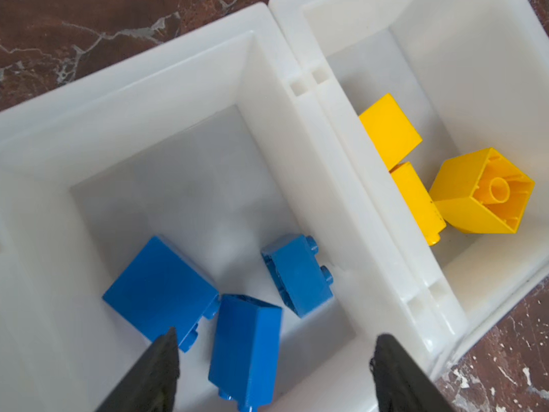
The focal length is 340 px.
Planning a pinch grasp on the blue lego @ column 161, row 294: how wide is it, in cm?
around 3.8 centimeters
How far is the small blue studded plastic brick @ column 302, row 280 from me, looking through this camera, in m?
around 0.164 meters
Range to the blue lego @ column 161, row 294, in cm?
around 15.0 centimeters
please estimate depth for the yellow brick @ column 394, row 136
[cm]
around 18.8 centimeters
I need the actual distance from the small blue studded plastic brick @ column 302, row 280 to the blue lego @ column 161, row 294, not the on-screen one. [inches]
around 2.5 inches
